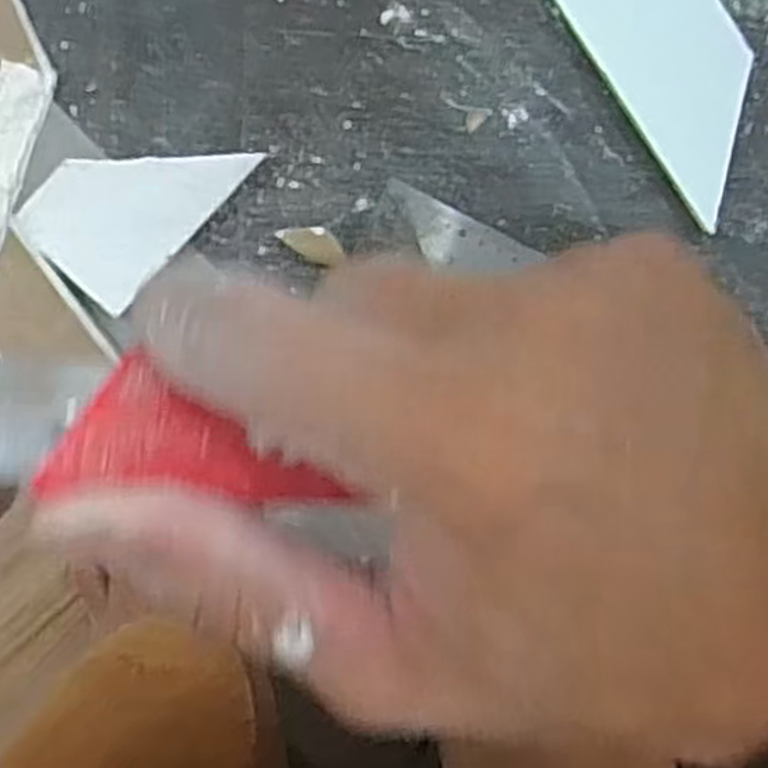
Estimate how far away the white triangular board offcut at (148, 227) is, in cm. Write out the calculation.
Edge pixels: (261, 154), (110, 316)
True size ≈ 11.2 cm
Size in the image = √((261 - 110)² + (316 - 154)²) = 221 px
Focal length ≈ 940 px
Distance = focal length × true size / size in the image = 940 × 11.2 / 221 = 47.6 cm
